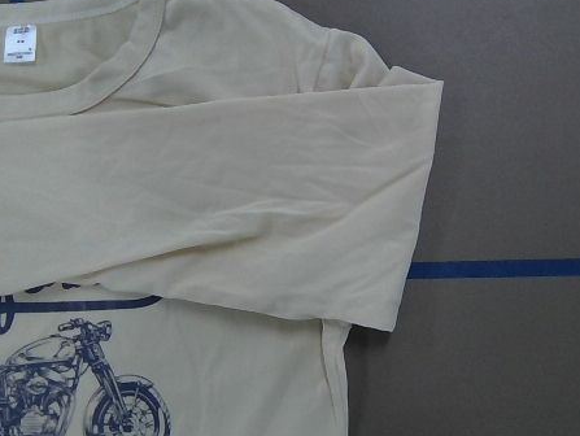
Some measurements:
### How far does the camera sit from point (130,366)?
36.9 cm

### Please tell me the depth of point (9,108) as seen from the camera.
39.5 cm

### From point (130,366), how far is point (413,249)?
18.3 cm

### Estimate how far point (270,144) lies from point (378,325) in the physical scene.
12.4 cm

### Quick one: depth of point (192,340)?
36.5 cm

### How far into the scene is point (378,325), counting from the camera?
33.3 cm

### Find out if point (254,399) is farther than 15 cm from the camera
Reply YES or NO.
YES

